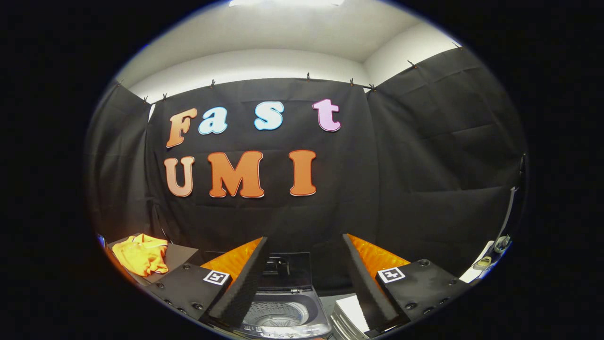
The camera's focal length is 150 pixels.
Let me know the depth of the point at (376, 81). 126.0 cm
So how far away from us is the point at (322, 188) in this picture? 100.1 cm
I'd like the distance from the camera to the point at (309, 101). 104.2 cm
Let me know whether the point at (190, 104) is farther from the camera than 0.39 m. yes
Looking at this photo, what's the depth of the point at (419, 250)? 66.5 cm
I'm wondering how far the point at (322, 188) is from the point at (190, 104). 134.8 cm
